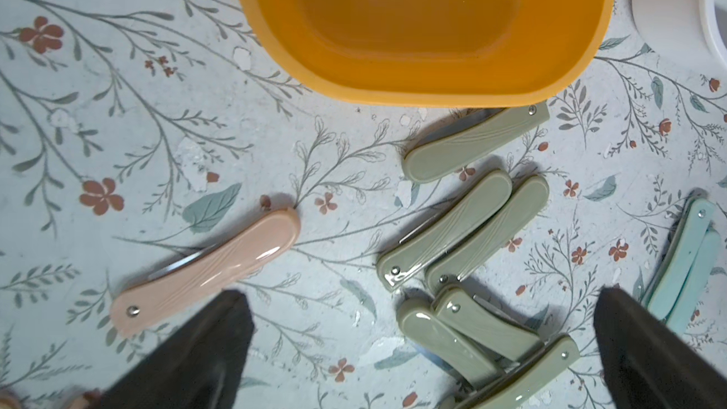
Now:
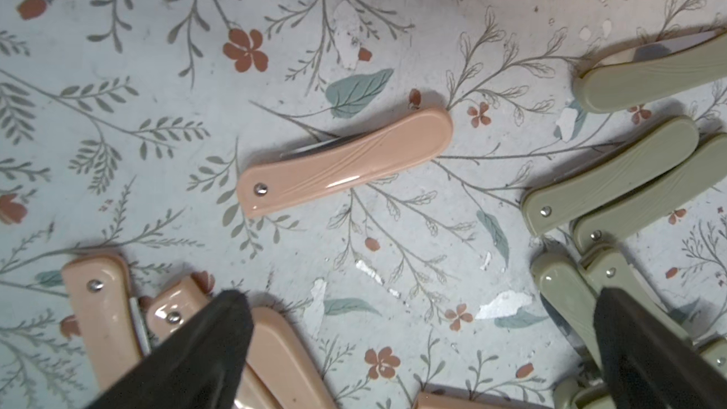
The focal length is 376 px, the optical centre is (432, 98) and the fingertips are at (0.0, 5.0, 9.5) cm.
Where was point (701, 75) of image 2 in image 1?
[504, 135]
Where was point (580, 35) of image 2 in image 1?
[401, 122]
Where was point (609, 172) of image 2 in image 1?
[442, 227]
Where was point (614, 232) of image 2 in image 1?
[458, 272]
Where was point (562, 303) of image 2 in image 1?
[424, 339]
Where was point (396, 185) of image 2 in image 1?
[262, 275]
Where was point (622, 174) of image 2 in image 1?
[454, 226]
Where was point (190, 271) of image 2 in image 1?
[82, 392]
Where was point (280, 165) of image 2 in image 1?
[148, 286]
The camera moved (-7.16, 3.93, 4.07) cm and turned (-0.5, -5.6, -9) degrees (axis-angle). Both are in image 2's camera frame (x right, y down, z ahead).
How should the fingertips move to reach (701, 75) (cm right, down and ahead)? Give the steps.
In image 1: (504, 135)
Lens distortion: small
Without the rotation = (504, 135) rotated by (0.5, 5.6, 9) degrees = (536, 146)
Parallax in x = 536 - 701 = -165 px
Pixels from centre = 536 - 432 = 104 px
Depth = (focal length × move right - pixels from centre × move ahead) / parallax = (376 × (-7.16) - 104 × 4.07) / (-165) = (-2692.16 - 423.28) / (-165) = -3115.44 / (-165) = 18.9 cm
Right of the camera = (x - centre x) × depth / focal length = (701 - 432) × 18.9 / 376 = 13.5 cm
Down from the camera = (y - centre y) × depth / focal length = (75 - 98) × 18.9 / 376 = -1.2 cm
From the fingertips = (right, down, depth) - fingertips = (13.5, -1.2, 18.9) - (0.0, 5.0, 9.5) = (13.5, -6.2, 9.4) cm
Is that point where the fingertips would close? no
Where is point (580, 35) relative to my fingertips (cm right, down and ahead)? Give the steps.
In image 1: (401, 122)
Lens distortion: small
Without the rotation = (401, 122) rotated by (0.5, 5.6, 9) degrees = (435, 116)
Parallax in x = 435 - 580 = -145 px
Pixels from centre = 435 - 432 = 3 px
Depth = (focal length × move right - pixels from centre × move ahead) / parallax = (376 × (-7.16) - 3 × 4.07) / (-145) = (-2692.16 - 12.21) / (-145) = -2704.37 / (-145) = 18.7 cm
Right of the camera ≈ 7.4 cm
Down from the camera ≈ -2.9 cm
From the fingertips = (right, down, depth) - fingertips = (7.4, -2.9, 18.7) - (0.0, 5.0, 9.5) = (7.4, -7.9, 9.2) cm
Is that point where the fingertips would close? no
